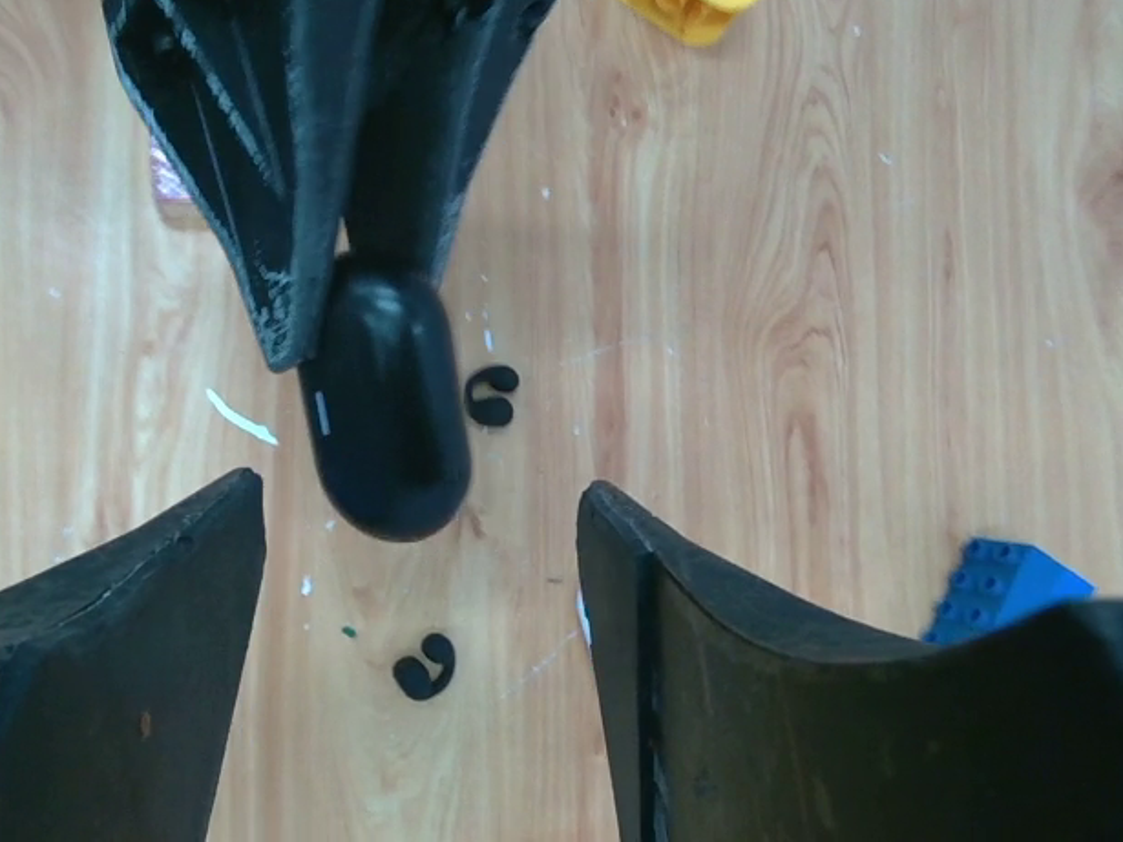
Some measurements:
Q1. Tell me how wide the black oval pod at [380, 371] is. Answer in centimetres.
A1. Around 3.3 centimetres.

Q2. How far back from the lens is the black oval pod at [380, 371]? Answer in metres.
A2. Around 0.159 metres.

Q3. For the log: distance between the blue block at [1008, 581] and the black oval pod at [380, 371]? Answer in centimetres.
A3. Around 32.7 centimetres.

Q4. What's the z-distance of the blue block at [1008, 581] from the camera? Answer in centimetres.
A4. Around 34.0 centimetres.

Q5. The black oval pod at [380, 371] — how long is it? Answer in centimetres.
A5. Around 6.1 centimetres.

